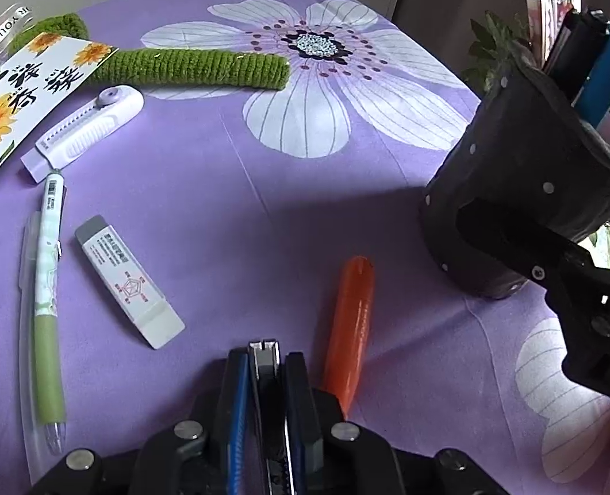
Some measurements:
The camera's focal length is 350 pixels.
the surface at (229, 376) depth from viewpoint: 3.9 in
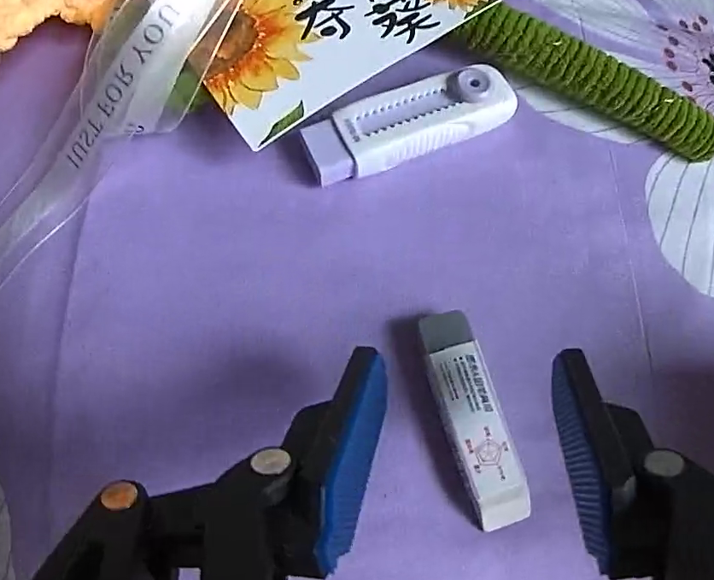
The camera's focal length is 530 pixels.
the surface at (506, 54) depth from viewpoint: 7.0 in
